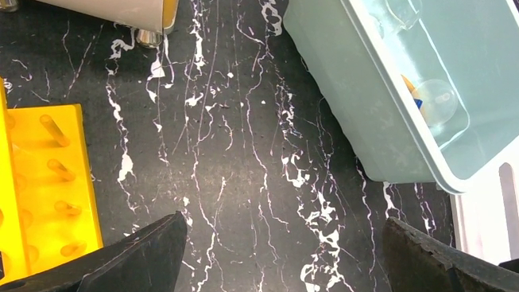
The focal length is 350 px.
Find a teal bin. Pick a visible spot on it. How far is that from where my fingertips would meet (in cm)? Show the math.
Where the fingertips would meet: pixel (280, 222), depth ≈ 14.9 cm
Teal bin: pixel (459, 43), depth ≈ 44.2 cm
Forward = object depth − fingertip depth = 44.2 − 14.9 = 29.3 cm
Right of the fingertips ≈ 22.8 cm
Down from the fingertips ≈ -19.7 cm
Total distance = √(forward² + right² + down²) = √(29.3² + 22.8² + (-19.7)²) = 42.0 cm
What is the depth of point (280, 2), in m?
0.434
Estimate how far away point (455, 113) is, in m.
0.489
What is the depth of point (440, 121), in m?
0.499
